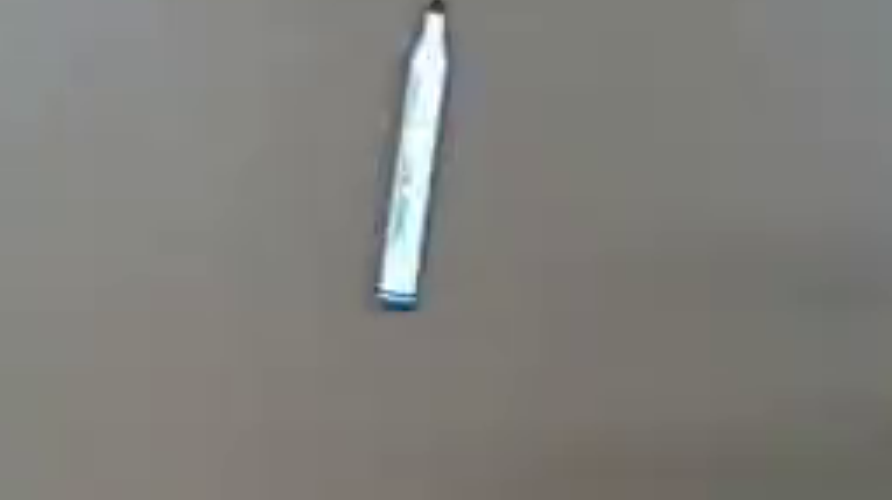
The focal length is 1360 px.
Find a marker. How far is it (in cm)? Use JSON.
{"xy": [432, 50], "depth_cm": 59.6}
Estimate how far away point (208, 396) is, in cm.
62.7
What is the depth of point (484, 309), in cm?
61.6
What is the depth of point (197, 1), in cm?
60.2
